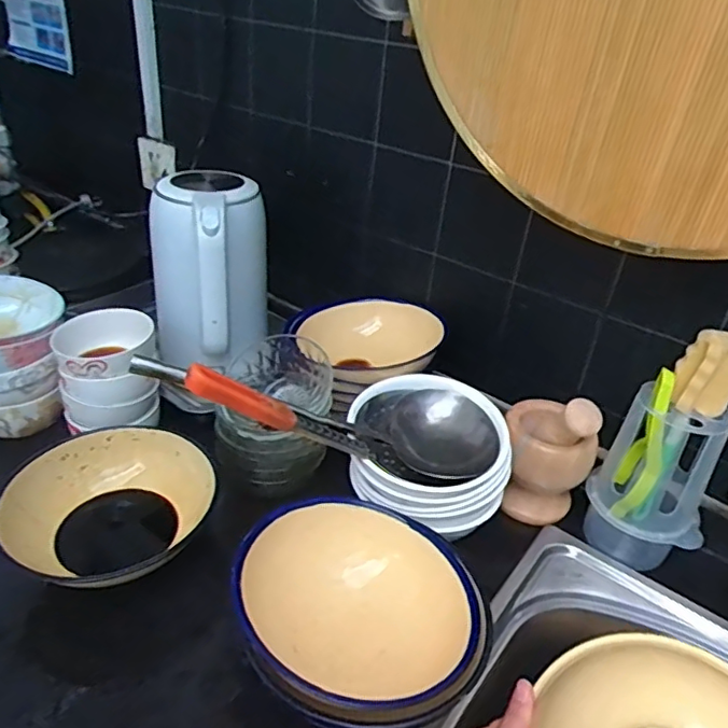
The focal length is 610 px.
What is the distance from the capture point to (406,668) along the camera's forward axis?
50.5 cm

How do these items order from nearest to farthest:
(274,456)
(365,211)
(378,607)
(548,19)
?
(548,19) → (378,607) → (274,456) → (365,211)

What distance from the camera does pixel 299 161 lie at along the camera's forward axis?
0.836 meters

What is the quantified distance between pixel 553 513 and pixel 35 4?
116.8cm

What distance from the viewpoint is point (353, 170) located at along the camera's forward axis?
31.70 inches

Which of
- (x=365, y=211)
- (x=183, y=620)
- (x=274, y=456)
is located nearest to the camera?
(x=183, y=620)

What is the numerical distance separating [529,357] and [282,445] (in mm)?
326

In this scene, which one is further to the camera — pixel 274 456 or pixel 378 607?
pixel 274 456

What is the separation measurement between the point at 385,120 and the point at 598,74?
13.39 inches

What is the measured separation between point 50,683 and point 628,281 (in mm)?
658

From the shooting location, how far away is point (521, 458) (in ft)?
2.108

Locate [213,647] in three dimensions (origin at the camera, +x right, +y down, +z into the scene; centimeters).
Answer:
(-13.2, 25.0, 53.6)

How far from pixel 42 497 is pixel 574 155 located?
0.573 metres

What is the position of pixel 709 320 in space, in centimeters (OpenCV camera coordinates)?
(33.7, -4.3, 59.3)

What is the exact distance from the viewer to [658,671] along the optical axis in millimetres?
438

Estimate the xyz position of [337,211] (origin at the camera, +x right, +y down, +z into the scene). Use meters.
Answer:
(-0.037, -0.214, 0.855)

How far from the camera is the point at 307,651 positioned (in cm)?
47.6

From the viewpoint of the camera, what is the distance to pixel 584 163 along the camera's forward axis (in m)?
0.485

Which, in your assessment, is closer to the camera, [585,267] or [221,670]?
[221,670]

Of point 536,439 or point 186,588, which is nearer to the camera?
point 186,588

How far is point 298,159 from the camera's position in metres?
0.832

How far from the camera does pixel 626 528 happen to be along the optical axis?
2.070 ft

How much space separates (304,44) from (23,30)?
28.62 inches
